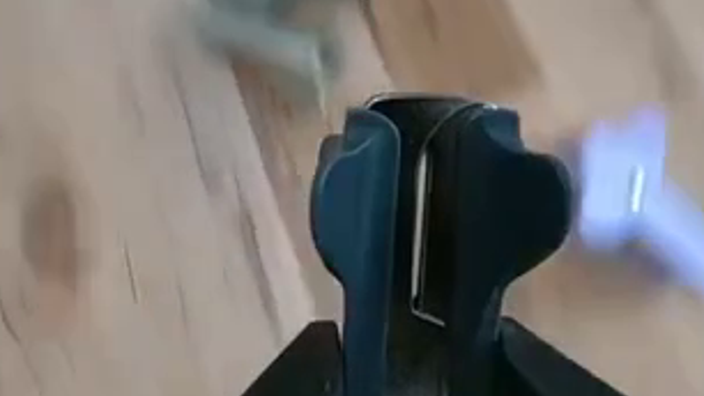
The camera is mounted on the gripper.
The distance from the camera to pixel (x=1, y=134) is 23 centimeters.
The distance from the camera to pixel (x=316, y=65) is 22 centimeters.
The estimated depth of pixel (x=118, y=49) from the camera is 24 centimeters.
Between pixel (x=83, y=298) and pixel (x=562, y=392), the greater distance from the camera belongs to pixel (x=83, y=298).
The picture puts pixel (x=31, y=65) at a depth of 24 centimeters.
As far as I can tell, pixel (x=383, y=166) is 9 centimeters from the camera.
